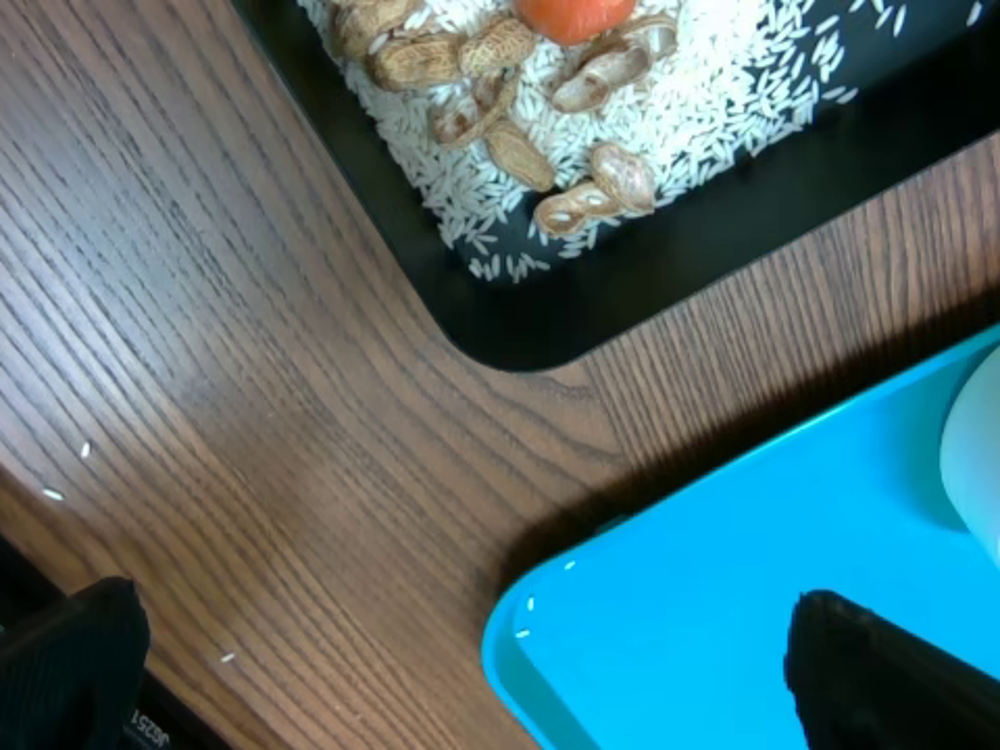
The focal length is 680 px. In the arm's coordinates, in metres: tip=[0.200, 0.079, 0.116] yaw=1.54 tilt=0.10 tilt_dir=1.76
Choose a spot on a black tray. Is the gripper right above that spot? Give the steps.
Black tray: pixel (951, 82)
Going straight down, the gripper lands at: (430, 317)
Offset right in the image ~ 0.135 m
Offset up in the image ~ 0.067 m
Image right, in the arm's axes = (cos(yaw), sin(yaw)) = (cos(1.54), sin(1.54)) = (0.031, 1.000)
Image up, in the arm's axes = (-sin(yaw), cos(yaw)) = (-1.000, 0.031)
Move = offset right * image right + offset up * image up = 0.135 * (0.031, 1.000) + 0.067 * (-1.000, 0.031) = (-0.063, 0.137) m
New position = tip + move = (0.200, 0.079) + (-0.063, 0.137) = (0.137, 0.216) m
Distance to move = sqrt((-0.063)**2 + 0.137**2) = 0.151 m
Lined up (within 0.02 m)? 0.151 >= 0.02, so no
